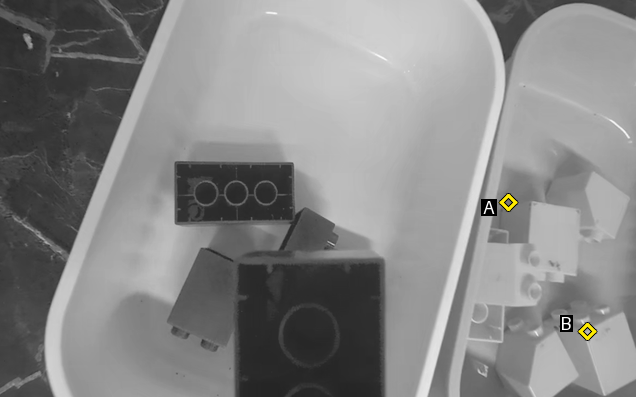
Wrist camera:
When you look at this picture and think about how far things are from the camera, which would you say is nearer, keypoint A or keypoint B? keypoint B
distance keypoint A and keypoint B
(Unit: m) 0.087
